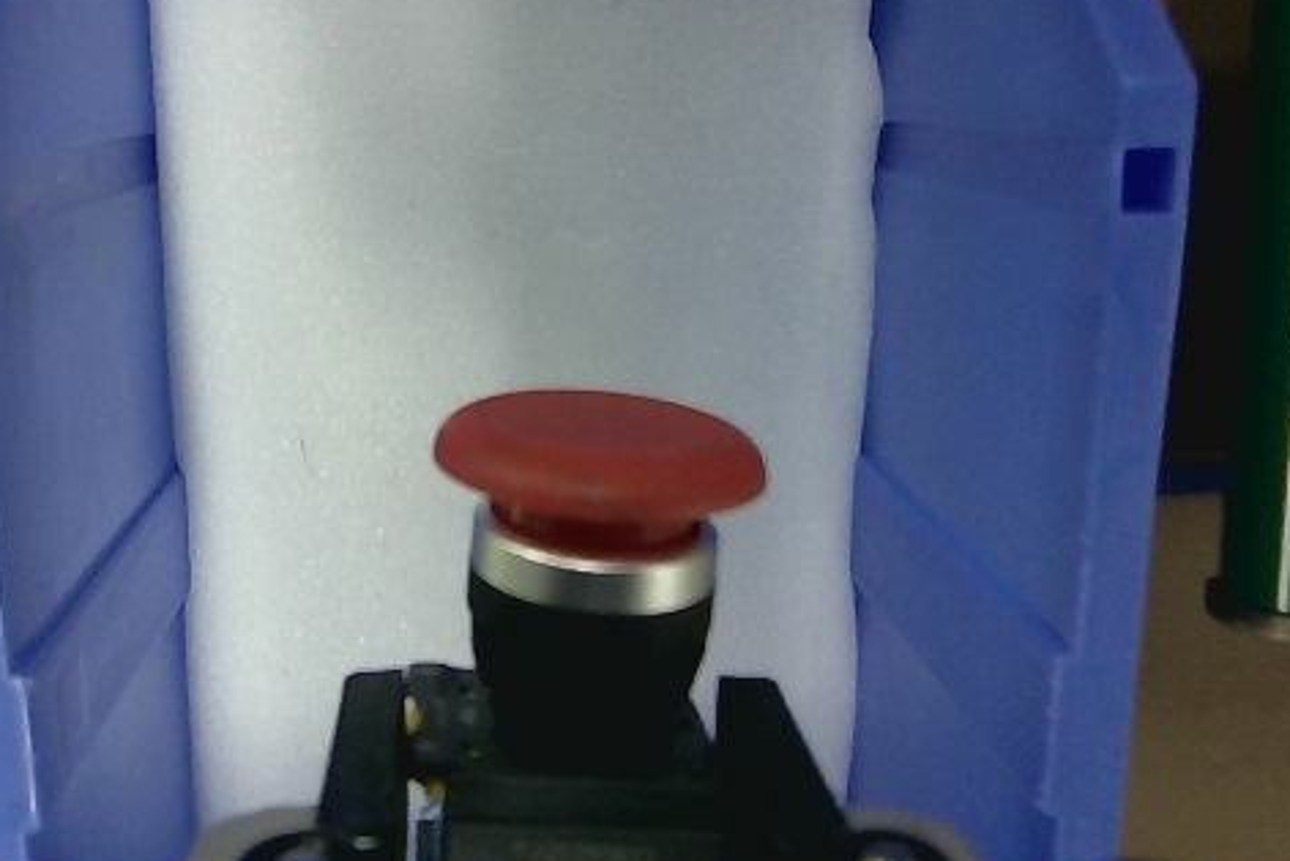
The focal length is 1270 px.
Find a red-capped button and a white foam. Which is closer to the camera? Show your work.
Red-capped button: at (586, 471), depth ≈ 13.3 cm
White foam: at (487, 148), depth ≈ 30.4 cm
Comparison: 13.3 < 30.4
Closer to the camera: red-capped button
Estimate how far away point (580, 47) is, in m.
0.30
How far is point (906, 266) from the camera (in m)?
0.29
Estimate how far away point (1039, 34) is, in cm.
22.0
